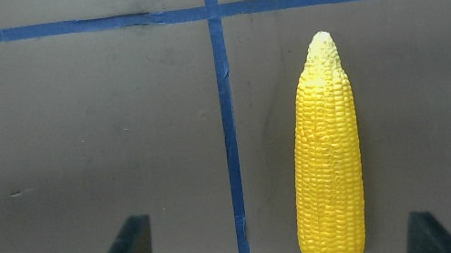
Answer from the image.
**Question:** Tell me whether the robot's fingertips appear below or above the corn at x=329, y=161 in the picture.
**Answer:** below

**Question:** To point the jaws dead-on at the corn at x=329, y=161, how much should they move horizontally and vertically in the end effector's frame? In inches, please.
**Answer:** 1.9 to the right, 0.8 down

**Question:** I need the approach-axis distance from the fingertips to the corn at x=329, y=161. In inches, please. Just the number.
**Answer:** 5.4

